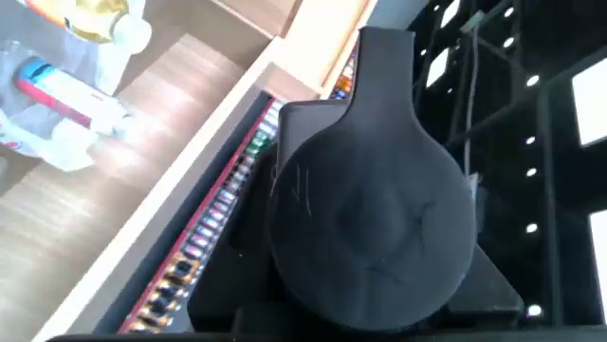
[request] Estimate the distance between the camera and the spot at pixel (131,206).
[reply] 17 in
[request] Estimate the distance between the camera and the spot at pixel (104,268).
[reply] 12 in
[request] Estimate the distance between the camera and the spot at pixel (158,313).
[reply] 45 in
[request] Estimate the distance between the camera and the spot at pixel (147,299).
[reply] 45 in
[request] Estimate the distance between the camera and the spot at pixel (26,292).
[reply] 14 in
